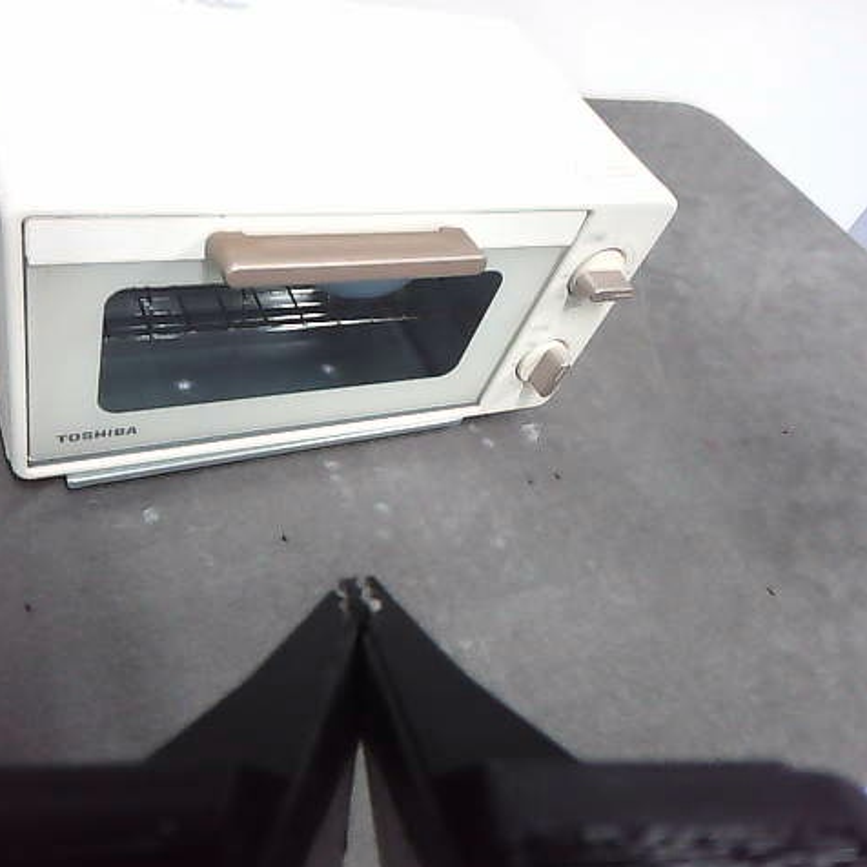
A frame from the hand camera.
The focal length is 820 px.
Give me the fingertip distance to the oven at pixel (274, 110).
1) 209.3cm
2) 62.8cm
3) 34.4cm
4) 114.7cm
3
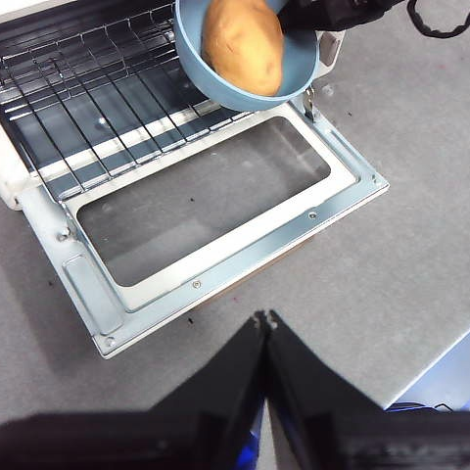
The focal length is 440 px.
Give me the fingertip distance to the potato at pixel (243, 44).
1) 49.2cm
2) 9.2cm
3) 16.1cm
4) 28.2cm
4
